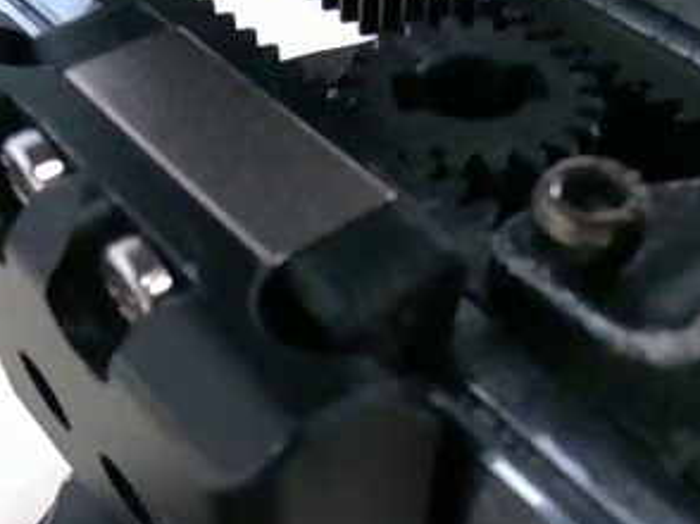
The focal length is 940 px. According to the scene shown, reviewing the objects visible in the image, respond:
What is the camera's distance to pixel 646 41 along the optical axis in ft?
0.218

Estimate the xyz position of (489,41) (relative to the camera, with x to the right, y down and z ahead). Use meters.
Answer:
(0.009, -0.015, 0.066)

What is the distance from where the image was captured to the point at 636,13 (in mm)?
68

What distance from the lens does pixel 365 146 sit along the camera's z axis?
2.38 inches

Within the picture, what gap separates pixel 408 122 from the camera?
6.1 cm

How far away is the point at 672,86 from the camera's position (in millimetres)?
63

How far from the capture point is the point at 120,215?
55 millimetres

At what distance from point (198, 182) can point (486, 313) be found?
0.060 ft

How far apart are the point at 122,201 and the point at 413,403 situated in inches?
0.79

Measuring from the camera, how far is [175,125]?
0.189 feet

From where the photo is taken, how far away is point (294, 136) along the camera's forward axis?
56mm

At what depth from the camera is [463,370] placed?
55 millimetres

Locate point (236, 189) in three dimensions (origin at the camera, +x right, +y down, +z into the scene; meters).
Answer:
(-0.006, -0.004, 0.054)

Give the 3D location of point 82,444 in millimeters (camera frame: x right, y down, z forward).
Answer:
(-17, 12, 59)

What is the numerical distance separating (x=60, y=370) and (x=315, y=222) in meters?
0.019
